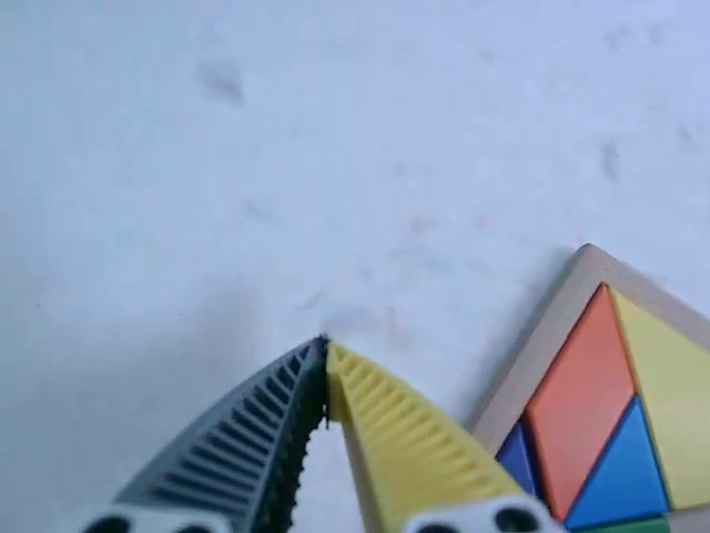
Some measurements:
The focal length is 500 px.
Is pixel (351, 418) in front of pixel (280, 137), as seen from the camera? -> yep
In this picture, how far from the camera is pixel (313, 454)? In mm, please. Digits only. -> 155
Does pixel (363, 459) appear closer to the camera than pixel (89, 43) in this picture? -> yep
Give the 3D distance separating pixel (280, 137) and pixel (89, 43). In mm, please. Digits only. -> 81
What's the depth to pixel (292, 298)? In mm, please. Digits only. -> 167
Depth reading at pixel (230, 319)? In mm, please. Digits only. -> 164
how far away is pixel (363, 459) from pixel (313, 454)
In mm, please. Digits only. -> 70
